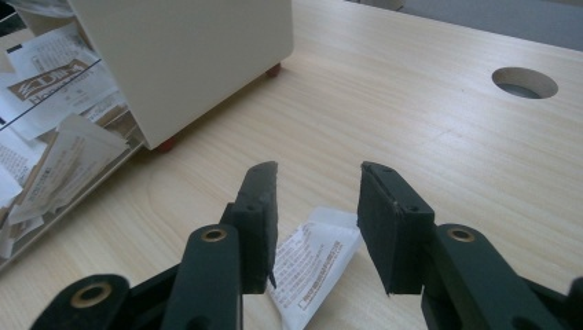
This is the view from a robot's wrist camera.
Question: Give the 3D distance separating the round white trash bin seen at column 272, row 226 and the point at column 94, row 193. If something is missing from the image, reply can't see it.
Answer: can't see it

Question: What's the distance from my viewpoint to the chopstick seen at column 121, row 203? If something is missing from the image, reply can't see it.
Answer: can't see it

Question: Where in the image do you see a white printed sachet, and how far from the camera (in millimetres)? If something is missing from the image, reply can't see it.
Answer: column 312, row 256, 150 mm

